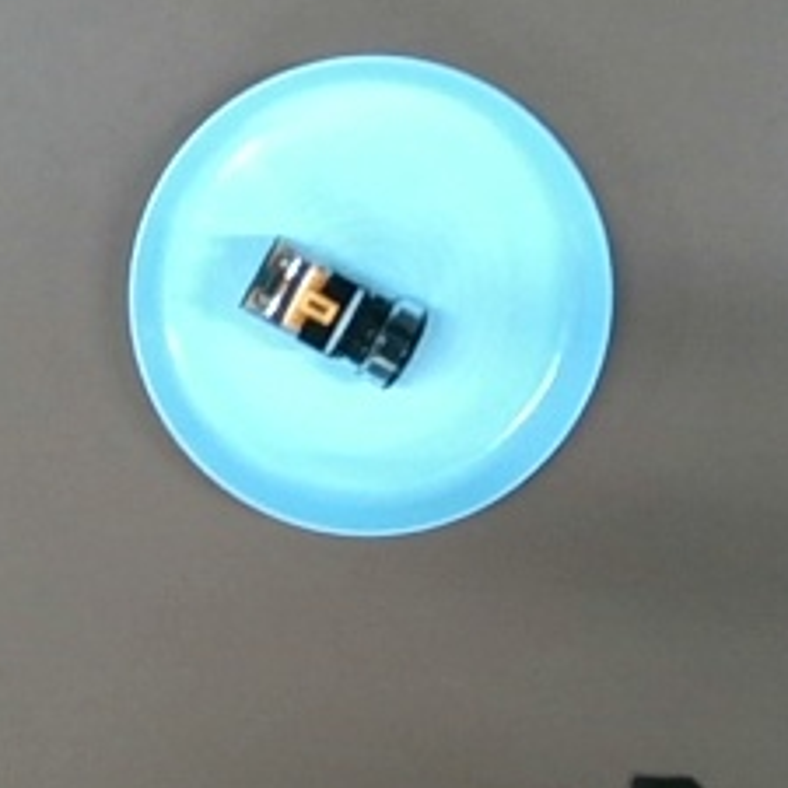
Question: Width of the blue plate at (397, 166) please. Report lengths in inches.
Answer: ~7.3 in

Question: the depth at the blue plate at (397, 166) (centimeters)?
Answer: ~52.9 cm

